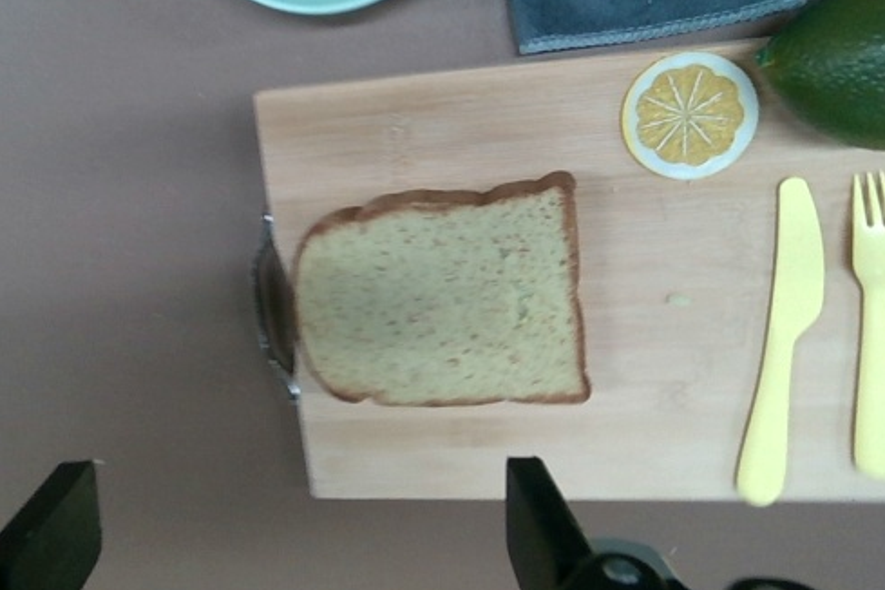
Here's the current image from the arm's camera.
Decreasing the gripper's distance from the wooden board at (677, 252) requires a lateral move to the right.
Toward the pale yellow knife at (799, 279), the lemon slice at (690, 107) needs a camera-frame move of 2.3 in right, 3.1 in down and 0.6 in forward.
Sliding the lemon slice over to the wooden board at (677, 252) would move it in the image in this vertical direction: down.
